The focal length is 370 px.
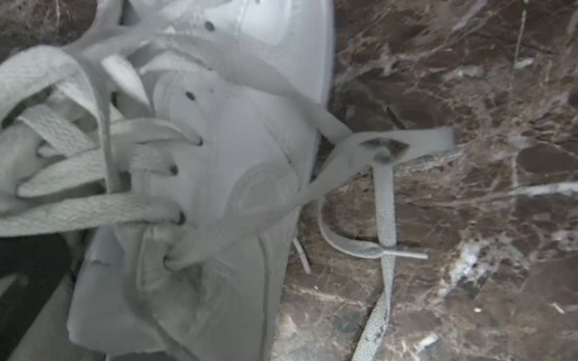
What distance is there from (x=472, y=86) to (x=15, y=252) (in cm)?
19.1

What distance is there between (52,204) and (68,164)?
10mm

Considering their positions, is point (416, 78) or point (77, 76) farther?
point (416, 78)

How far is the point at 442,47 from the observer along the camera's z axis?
19.2cm

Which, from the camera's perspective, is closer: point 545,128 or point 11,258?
point 11,258

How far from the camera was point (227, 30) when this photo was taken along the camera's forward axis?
5.61 inches

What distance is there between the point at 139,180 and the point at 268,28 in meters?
0.081

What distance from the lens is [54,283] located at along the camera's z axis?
96mm

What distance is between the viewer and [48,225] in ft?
0.270

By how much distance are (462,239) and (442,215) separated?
0.013 m

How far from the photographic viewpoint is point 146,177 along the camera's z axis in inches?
3.79

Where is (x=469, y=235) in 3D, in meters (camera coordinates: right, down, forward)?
(0.076, 0.023, 0.189)

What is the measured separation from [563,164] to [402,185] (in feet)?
0.201

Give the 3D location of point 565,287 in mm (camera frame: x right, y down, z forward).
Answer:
(111, 42, 187)

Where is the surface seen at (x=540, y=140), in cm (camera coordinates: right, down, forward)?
(10.2, -1.5, 18.9)

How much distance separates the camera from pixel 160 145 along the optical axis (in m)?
0.103

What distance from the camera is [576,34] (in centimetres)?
19.0

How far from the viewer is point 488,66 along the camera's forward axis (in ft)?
0.625

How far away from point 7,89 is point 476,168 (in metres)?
0.185

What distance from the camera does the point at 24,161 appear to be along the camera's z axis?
84 mm

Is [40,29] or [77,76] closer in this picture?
[77,76]
